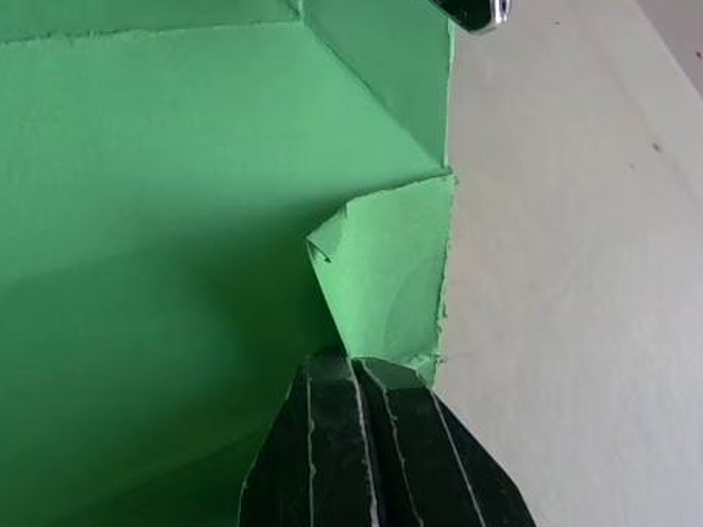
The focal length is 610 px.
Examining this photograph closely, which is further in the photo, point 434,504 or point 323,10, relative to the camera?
point 323,10

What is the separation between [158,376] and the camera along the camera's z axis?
0.302ft

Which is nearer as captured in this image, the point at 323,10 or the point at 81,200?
the point at 81,200

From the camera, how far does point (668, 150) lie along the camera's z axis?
0.697ft

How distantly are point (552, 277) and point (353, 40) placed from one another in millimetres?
72

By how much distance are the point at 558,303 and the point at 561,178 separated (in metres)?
0.04

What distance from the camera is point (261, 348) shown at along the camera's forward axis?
102 mm

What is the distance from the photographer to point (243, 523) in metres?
0.06

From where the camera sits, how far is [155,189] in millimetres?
106

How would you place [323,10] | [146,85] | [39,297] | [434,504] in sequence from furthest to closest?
[323,10] → [146,85] → [39,297] → [434,504]

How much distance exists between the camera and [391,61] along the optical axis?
0.455ft

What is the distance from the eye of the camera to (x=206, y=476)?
8.8cm

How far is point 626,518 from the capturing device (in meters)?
0.12

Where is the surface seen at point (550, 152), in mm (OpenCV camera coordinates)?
(54, -30, 171)

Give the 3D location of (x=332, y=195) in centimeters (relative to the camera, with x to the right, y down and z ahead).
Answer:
(-0.4, -1.4, 12.3)

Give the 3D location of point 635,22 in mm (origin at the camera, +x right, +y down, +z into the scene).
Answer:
(112, -95, 249)

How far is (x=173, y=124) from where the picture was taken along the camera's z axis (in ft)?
0.37

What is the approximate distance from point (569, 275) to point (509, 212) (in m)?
0.02

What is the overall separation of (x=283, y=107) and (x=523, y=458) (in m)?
0.09

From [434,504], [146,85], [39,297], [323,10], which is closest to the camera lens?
[434,504]

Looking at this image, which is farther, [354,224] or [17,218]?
[354,224]

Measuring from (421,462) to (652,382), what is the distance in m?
0.10
